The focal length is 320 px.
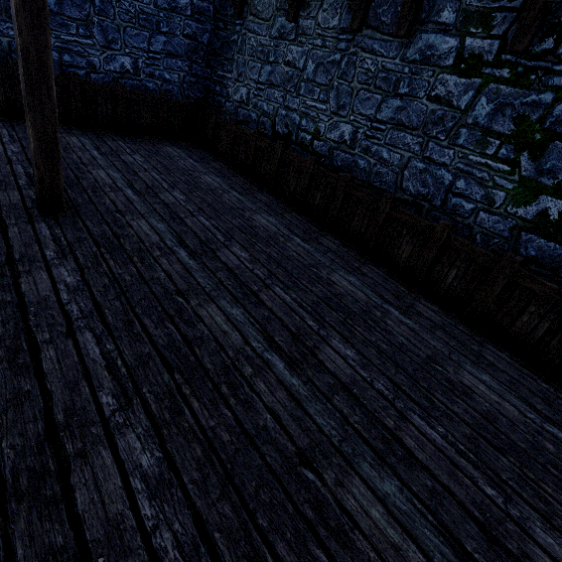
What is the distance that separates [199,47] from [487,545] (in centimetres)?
1040

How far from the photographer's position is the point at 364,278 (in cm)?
473

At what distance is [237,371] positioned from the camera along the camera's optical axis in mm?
2701

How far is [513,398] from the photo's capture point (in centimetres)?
328

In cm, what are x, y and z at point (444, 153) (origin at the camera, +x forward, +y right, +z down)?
(459, 244, -191)

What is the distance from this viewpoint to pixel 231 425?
2294 millimetres

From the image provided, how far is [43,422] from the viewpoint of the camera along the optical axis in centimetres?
202

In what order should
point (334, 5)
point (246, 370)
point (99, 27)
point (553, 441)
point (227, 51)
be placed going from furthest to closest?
point (227, 51), point (99, 27), point (334, 5), point (553, 441), point (246, 370)

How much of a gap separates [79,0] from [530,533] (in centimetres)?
1033

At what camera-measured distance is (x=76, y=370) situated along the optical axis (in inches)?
93.0

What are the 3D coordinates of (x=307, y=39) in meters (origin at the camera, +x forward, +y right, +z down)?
(6.10, 0.52, -4.77)

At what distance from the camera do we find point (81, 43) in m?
6.82

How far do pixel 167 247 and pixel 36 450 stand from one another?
2.57m

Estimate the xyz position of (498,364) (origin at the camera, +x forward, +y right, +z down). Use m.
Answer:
(3.73, 2.61, 1.00)

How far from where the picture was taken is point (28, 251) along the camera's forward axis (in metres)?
3.33

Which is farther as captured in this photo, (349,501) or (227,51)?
(227,51)

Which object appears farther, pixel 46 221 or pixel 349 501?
pixel 46 221

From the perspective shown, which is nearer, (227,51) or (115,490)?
(115,490)

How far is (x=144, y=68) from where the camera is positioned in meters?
7.71

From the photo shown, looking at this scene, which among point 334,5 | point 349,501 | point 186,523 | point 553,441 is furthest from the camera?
point 334,5

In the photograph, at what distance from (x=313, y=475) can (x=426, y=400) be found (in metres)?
1.41

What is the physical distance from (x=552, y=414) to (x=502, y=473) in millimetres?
1281

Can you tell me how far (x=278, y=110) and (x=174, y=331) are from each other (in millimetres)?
6020
